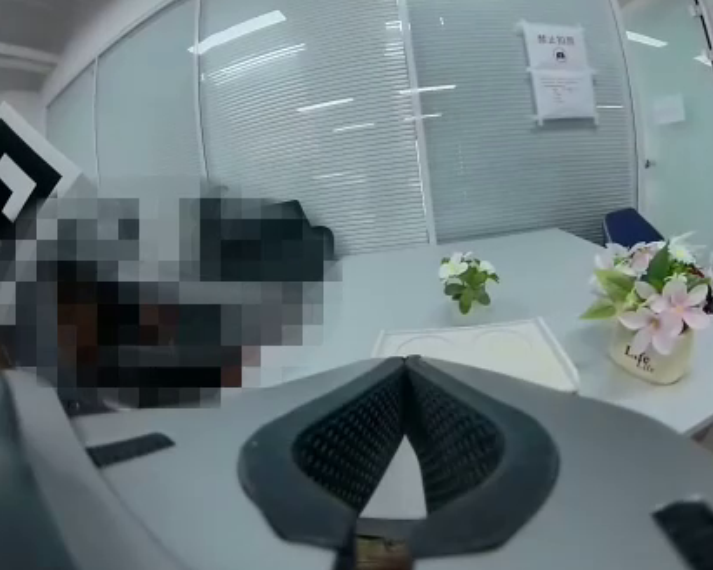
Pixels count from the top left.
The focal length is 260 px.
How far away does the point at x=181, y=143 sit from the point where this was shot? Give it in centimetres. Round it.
122 cm

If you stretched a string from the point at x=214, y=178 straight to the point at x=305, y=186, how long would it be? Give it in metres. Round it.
0.52 m

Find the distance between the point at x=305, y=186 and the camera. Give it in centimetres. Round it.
115 cm

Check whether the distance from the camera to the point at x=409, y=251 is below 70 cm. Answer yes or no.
no

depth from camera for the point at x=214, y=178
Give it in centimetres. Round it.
124 cm

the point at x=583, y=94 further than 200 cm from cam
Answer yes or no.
no

